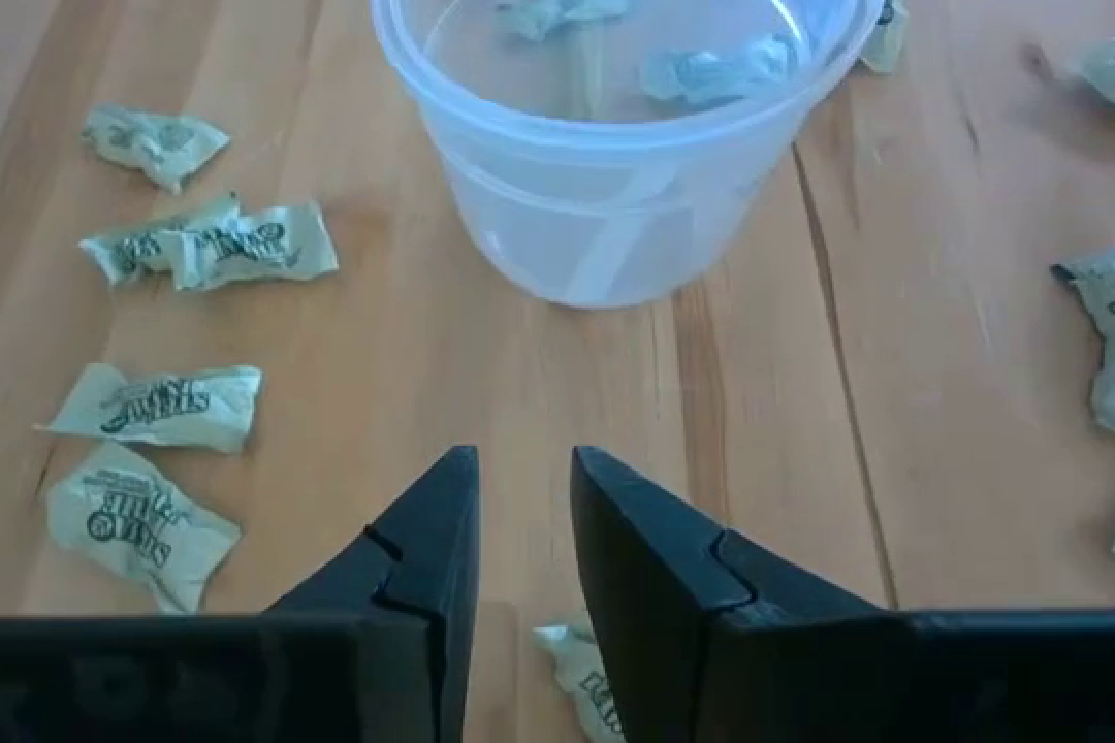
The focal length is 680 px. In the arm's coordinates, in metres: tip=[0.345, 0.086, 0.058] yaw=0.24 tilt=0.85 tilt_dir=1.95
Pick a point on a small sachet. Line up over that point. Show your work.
Small sachet: at (269, 244)
Where the gripper would land: (560, 568)
Error right in the image ≈ -0.087 m
Error up in the image ≈ 0.102 m
Image right, in the arm's axes = (cos(yaw), sin(yaw)) = (cos(0.24), sin(0.24)) = (0.971, 0.238)
Image up, in the arm's axes = (-sin(yaw), cos(yaw)) = (-0.238, 0.971)
Move = error right * image right + error up * image up = -0.087 * (0.971, 0.238) + 0.102 * (-0.238, 0.971) = (-0.109, 0.078) m
Goal = tip + move = (0.345, 0.086) + (-0.109, 0.078) = (0.236, 0.164) m
Distance to move = sqrt((-0.109)^2 + 0.078^2) = 0.134 m
Lined up already (within 0.02 m)? 0.134 >= 0.02, so no
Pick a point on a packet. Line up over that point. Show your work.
Packet: at (122, 517)
Where the gripper would land: (560, 568)
Error right in the image ≈ -0.115 m
Error up in the image ≈ 0.014 m
Image right, in the arm's axes = (cos(yaw), sin(yaw)) = (cos(0.24), sin(0.24)) = (0.971, 0.238)
Image up, in the arm's axes = (-sin(yaw), cos(yaw)) = (-0.238, 0.971)
Move = error right * image right + error up * image up = -0.115 * (0.971, 0.238) + 0.014 * (-0.238, 0.971) = (-0.115, -0.014) m
Goal = tip + move = (0.345, 0.086) + (-0.115, -0.014) = (0.230, 0.072) m
Distance to move = sqrt((-0.115)^2 + (-0.014)^2) = 0.116 m
Lined up already (within 0.02 m)? 0.116 >= 0.02, so no
